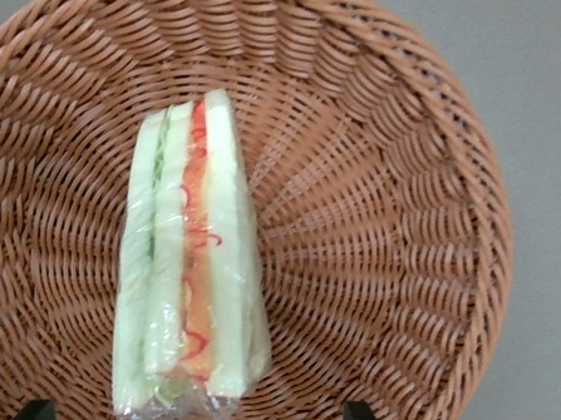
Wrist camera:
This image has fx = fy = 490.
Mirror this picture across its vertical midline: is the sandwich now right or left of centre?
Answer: right
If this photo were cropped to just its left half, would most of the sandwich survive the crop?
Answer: yes
